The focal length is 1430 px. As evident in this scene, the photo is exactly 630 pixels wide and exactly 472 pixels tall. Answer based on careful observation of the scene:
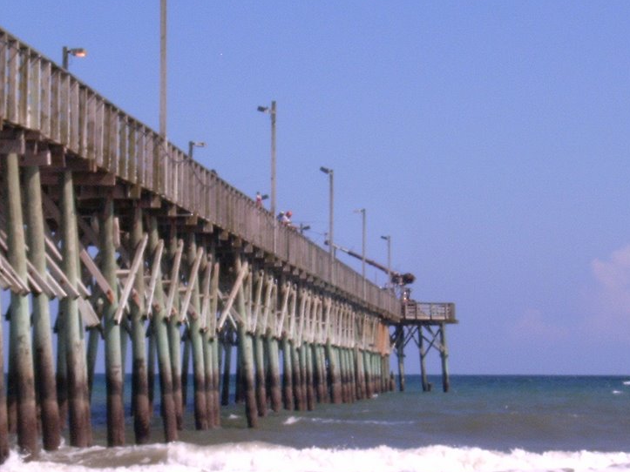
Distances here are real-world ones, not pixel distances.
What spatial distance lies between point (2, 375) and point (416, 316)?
59.7 metres

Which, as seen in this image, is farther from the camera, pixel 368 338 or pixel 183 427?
pixel 368 338

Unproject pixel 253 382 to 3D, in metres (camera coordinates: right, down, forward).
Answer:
(-1.45, 3.44, 33.44)

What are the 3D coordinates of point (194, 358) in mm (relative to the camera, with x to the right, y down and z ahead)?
(-2435, 2479, 28923)

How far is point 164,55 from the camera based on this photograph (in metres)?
28.0

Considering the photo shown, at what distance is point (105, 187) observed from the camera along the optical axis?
2331 centimetres

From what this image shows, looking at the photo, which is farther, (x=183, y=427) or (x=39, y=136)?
(x=183, y=427)

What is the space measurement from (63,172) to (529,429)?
1774 cm

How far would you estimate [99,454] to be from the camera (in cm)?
2036

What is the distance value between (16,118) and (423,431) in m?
18.1

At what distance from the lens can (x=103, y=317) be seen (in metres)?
23.2

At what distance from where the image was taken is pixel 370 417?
4194 centimetres

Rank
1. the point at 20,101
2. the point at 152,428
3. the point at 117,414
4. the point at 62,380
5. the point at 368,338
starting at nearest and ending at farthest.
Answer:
the point at 20,101
the point at 117,414
the point at 62,380
the point at 152,428
the point at 368,338

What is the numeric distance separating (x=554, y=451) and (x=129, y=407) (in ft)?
97.4

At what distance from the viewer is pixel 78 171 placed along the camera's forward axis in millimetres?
21941

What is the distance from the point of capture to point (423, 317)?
251 ft

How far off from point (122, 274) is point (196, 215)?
3.75 meters

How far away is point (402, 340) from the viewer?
79.4m

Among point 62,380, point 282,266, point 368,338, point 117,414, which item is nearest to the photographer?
point 117,414

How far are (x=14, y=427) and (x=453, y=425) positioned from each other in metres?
13.6

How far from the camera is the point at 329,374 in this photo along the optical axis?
172ft

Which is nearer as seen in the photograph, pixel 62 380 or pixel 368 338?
pixel 62 380

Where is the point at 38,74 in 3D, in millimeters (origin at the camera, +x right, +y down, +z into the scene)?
(-3773, -2208, 19601)
